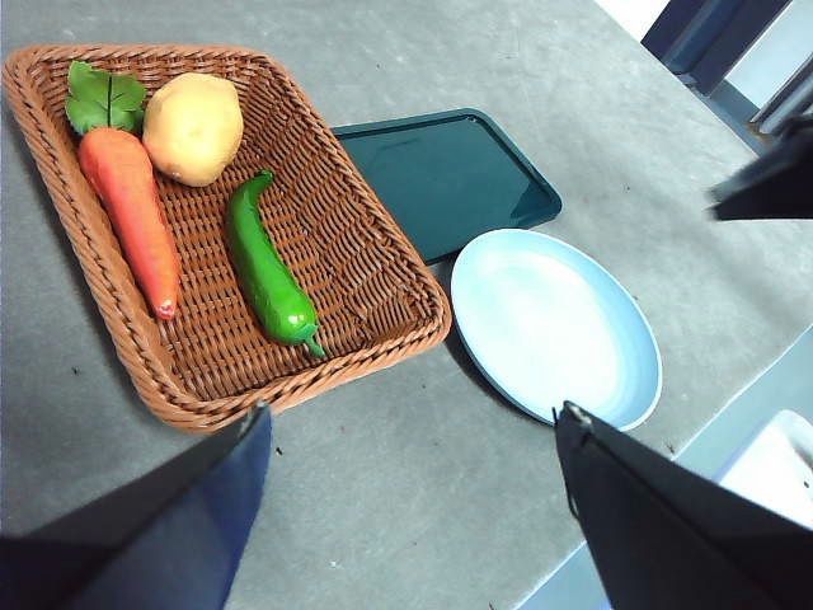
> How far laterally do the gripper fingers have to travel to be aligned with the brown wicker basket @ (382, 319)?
23 mm left
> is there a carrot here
yep
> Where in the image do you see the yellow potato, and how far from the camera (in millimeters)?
(194, 127), 383 mm
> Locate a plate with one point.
(559, 324)
